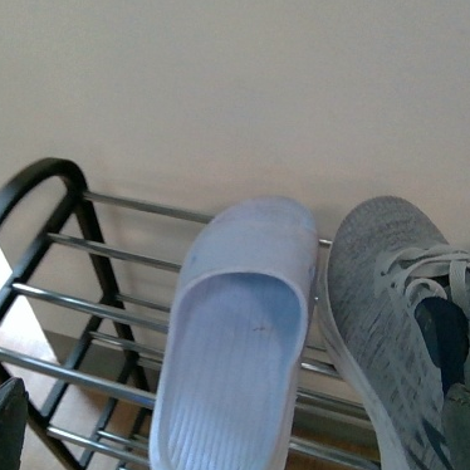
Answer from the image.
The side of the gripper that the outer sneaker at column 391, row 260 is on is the right.
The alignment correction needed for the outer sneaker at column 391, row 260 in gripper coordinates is 103 mm right and 61 mm down.
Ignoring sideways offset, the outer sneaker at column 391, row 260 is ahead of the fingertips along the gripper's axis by 178 mm.
